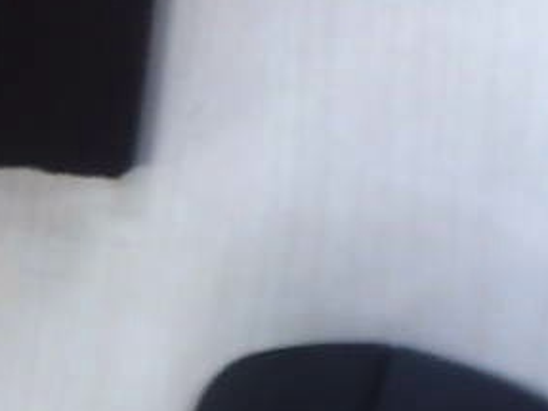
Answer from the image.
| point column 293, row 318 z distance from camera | 12.3 centimeters |
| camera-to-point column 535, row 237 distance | 10.4 centimeters |
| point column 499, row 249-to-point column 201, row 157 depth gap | 2.6 centimeters |
